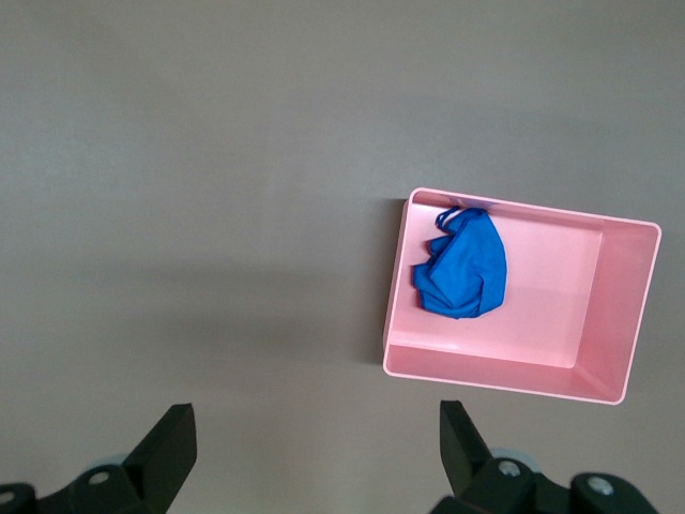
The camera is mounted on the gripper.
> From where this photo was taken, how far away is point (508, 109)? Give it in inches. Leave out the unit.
23.6
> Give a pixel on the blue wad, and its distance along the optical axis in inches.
(462, 269), 22.8 inches
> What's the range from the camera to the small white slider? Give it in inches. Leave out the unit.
Not visible.
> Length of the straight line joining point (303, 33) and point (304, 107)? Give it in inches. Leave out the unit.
4.0
